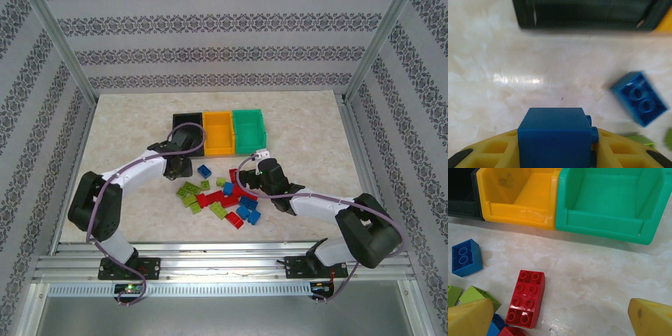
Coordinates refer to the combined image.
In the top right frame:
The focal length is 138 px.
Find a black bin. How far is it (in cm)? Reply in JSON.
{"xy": [584, 14], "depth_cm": 11.1}
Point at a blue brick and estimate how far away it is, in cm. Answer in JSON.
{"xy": [554, 136], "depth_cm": 7.0}
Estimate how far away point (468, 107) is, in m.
0.15
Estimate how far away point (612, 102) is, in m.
0.16
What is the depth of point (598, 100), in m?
0.15
